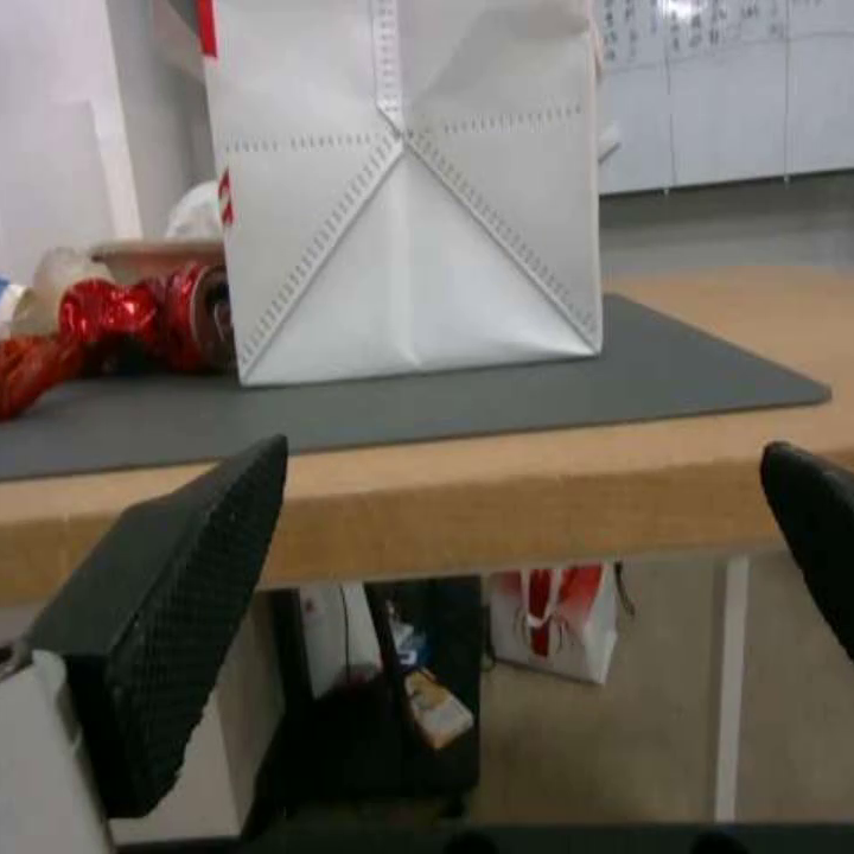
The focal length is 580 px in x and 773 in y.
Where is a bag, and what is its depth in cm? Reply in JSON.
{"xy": [406, 144], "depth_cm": 29.8}
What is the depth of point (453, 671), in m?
1.328
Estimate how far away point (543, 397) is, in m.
0.246
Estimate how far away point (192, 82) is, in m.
0.968
